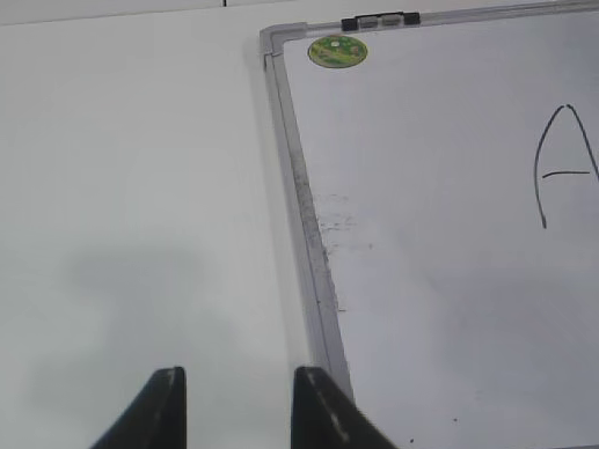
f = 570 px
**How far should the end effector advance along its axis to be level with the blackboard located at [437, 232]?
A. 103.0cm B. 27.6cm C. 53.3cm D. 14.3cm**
B. 27.6cm

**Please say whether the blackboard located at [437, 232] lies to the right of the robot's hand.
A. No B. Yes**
B. Yes

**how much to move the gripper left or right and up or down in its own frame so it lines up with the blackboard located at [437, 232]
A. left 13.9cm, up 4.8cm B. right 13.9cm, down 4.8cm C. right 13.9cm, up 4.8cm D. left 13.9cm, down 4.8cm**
B. right 13.9cm, down 4.8cm

